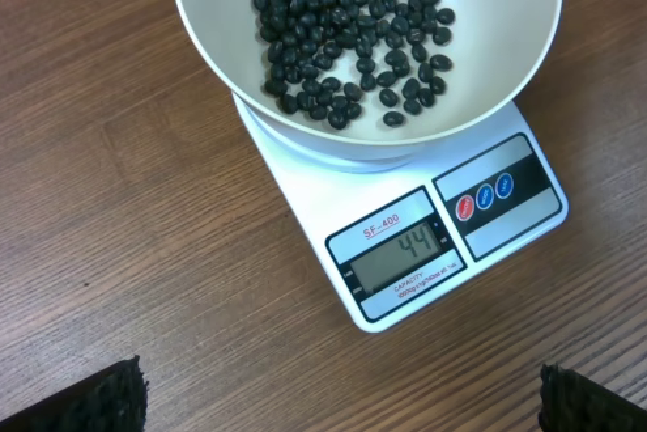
Measure the sideways offset of the white scale at 405,255 from the jaws. Answer in millimeters. Return JSON. Count right as positive.
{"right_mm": 31}

Please tell me the depth of the white scale at 405,255 as seen from the camera. Answer in millimeters. Return JSON.
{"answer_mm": 247}

